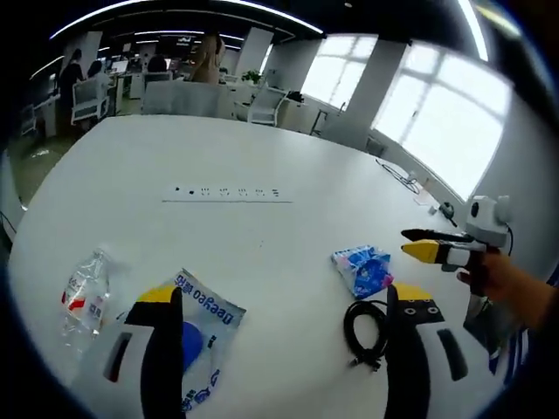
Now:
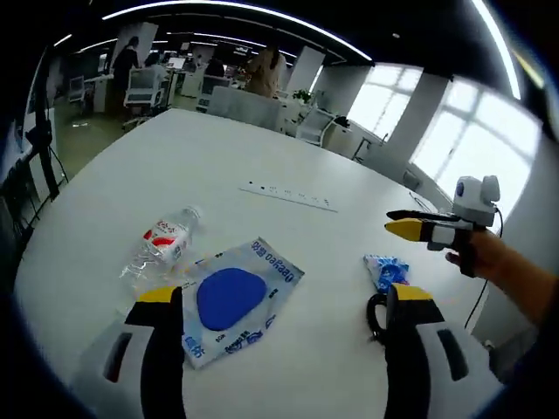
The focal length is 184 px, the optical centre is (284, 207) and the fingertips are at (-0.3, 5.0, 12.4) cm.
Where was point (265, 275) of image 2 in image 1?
[196, 320]
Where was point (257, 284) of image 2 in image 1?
[189, 332]
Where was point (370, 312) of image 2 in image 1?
[348, 329]
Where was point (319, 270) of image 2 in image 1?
[275, 286]
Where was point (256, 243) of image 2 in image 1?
[180, 277]
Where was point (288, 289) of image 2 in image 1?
[229, 333]
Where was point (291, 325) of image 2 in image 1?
[245, 370]
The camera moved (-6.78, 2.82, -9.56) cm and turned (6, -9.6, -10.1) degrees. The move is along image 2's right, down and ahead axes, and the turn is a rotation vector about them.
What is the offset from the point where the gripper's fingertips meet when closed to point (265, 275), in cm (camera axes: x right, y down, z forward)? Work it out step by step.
Match in image 1: (196, 320)
Lens distortion: too large to triangulate
Depth ≈ 27.0 cm
Right of the camera ≈ -3.0 cm
Down from the camera ≈ 10.5 cm
From the fingertips = (right, down, depth) - fingertips = (-3.0, 10.5, 27.0) - (-0.3, 5.0, 12.4) = (-2.7, 5.5, 14.6) cm
Between the fingers? no
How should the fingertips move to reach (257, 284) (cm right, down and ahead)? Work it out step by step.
Match in image 1: (189, 332)
Lens distortion: too large to triangulate
Depth ≈ 25.3 cm
Right of the camera ≈ -4.1 cm
Down from the camera ≈ 11.3 cm
From the fingertips = (right, down, depth) - fingertips = (-4.1, 11.3, 25.3) - (-0.3, 5.0, 12.4) = (-3.8, 6.3, 12.9) cm
Between the fingers? no
